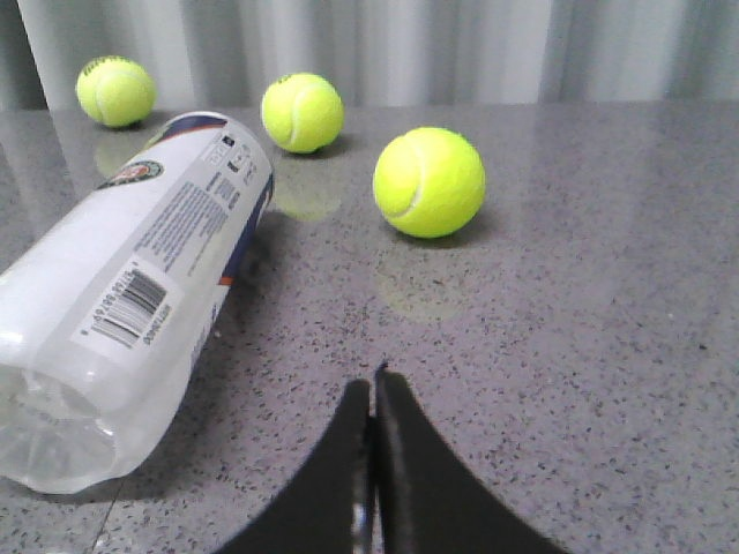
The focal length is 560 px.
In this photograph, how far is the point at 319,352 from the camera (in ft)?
0.842

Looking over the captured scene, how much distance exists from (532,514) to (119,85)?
1.701 feet

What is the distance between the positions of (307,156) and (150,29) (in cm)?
25.8

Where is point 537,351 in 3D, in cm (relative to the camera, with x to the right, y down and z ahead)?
(7.3, 3.9, 25.4)

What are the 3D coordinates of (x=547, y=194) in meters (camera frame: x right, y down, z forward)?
(0.126, -0.051, 0.409)

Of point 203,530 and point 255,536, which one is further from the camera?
point 203,530

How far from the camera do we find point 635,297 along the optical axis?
11.46 inches

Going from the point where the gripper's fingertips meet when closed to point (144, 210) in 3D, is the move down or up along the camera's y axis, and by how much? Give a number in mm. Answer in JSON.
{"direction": "up", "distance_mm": 54}

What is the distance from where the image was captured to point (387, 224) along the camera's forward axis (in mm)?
371

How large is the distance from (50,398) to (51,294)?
1.27 inches

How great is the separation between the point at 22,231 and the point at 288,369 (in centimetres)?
23.6

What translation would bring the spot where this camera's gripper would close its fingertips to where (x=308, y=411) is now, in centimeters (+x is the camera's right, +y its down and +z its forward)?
(-2.7, 2.7, 10.9)

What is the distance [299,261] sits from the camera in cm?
33.0

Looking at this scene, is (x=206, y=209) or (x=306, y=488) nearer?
(x=306, y=488)

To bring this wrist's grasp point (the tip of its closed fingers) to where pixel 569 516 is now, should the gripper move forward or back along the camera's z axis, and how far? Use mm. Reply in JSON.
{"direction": "forward", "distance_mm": 65}

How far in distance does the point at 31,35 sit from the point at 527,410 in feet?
2.081

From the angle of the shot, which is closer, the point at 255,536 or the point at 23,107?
the point at 255,536

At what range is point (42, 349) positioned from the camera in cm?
16.7

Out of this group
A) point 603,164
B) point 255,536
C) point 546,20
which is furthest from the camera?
point 546,20

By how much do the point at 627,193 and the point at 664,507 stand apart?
27.1 cm

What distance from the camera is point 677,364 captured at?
0.246 m

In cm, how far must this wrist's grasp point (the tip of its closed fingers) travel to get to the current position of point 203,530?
10.1

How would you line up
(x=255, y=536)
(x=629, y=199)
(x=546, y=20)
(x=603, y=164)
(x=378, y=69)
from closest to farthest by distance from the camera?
1. (x=255, y=536)
2. (x=629, y=199)
3. (x=603, y=164)
4. (x=546, y=20)
5. (x=378, y=69)

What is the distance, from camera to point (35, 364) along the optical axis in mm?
166

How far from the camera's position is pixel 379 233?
35.9 cm

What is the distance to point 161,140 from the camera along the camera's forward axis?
29.3cm

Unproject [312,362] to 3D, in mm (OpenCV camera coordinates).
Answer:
(-27, 44, 250)
